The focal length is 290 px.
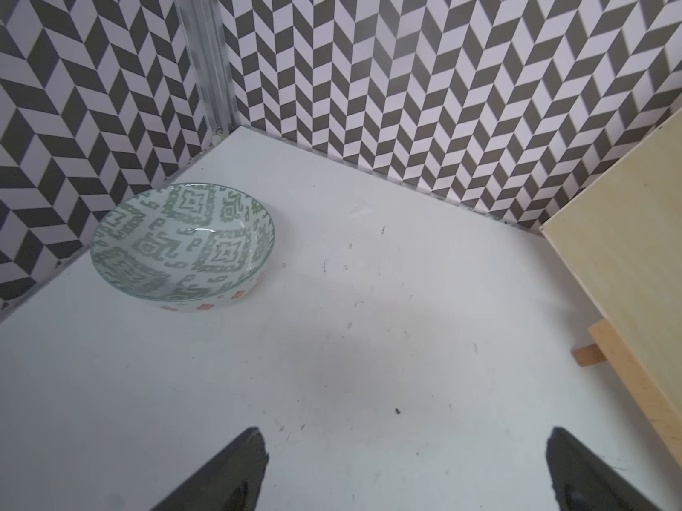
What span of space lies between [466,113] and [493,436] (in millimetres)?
388

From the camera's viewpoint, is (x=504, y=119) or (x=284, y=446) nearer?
(x=284, y=446)

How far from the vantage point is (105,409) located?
0.227 metres

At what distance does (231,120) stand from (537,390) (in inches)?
22.19

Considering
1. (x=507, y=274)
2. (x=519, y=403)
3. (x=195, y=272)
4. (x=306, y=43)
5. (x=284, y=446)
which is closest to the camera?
(x=284, y=446)

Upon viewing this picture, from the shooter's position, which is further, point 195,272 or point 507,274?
point 507,274

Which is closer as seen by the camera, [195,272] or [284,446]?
[284,446]

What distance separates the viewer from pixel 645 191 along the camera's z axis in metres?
0.246

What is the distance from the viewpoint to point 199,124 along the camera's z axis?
19.53 inches

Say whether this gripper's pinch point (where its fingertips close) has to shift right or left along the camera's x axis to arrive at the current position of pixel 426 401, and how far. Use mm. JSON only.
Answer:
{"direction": "right", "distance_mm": 63}

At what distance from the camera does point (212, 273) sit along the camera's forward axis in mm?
311

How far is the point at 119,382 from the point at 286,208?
8.78 inches

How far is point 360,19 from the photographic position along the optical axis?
1.243 ft

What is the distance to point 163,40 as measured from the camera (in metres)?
0.401

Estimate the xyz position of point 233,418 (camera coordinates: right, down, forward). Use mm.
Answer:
(-80, 117, 228)

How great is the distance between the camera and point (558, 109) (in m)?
0.358

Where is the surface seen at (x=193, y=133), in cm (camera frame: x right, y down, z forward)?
(-22.1, -17.6, 48.8)

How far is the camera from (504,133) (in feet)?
1.309

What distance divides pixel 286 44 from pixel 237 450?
1.566 feet

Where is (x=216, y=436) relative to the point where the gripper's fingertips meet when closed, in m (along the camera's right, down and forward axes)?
(-0.104, 0.071, 0.129)

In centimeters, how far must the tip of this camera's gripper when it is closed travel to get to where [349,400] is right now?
16.2

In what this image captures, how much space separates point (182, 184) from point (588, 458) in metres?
0.360

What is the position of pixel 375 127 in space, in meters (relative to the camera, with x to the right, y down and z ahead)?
(0.059, -0.190, 0.459)

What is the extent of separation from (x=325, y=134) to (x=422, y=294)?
0.313 m

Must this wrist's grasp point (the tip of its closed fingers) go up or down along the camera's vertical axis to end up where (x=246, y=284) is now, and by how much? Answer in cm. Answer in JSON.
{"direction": "up", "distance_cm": 2.9}

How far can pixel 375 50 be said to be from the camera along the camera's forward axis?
0.394 m

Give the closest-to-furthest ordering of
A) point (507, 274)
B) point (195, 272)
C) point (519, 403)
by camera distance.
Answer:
point (519, 403)
point (195, 272)
point (507, 274)
